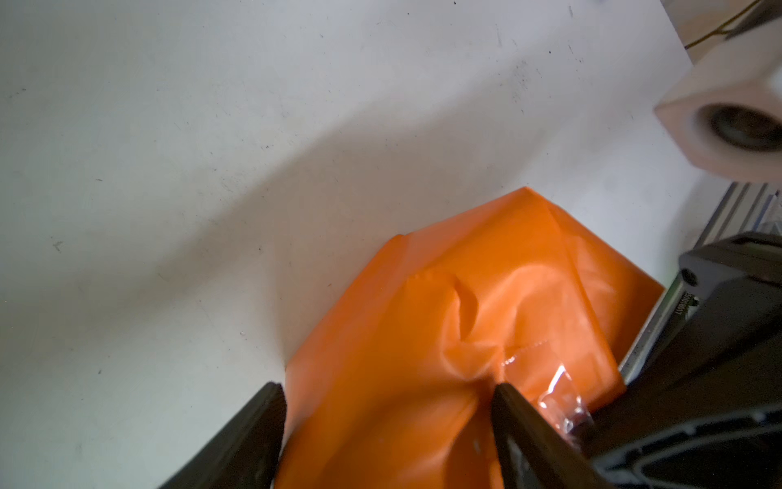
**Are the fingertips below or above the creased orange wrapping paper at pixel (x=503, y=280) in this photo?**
Below.

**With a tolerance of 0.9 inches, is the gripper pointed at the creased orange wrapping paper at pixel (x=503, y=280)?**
no

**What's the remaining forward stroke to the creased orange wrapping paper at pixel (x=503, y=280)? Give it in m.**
Approx. 0.019 metres.

